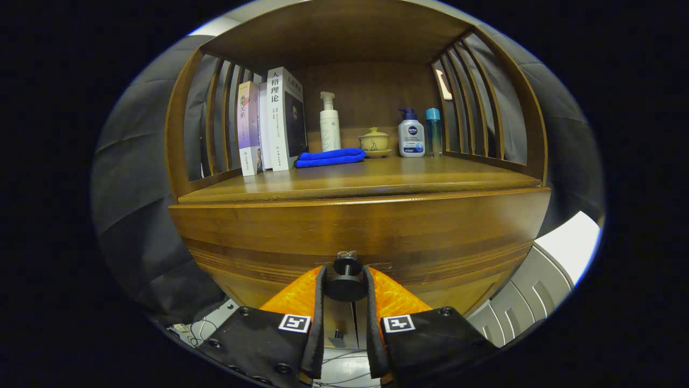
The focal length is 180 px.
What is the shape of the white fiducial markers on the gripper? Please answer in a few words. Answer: Flat and four-sided
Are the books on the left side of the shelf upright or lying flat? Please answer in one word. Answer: Upright
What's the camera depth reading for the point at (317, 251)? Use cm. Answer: 16.5 centimeters.
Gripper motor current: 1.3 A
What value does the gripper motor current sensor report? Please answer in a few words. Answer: 1.3 A
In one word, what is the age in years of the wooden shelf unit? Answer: Indeterminable
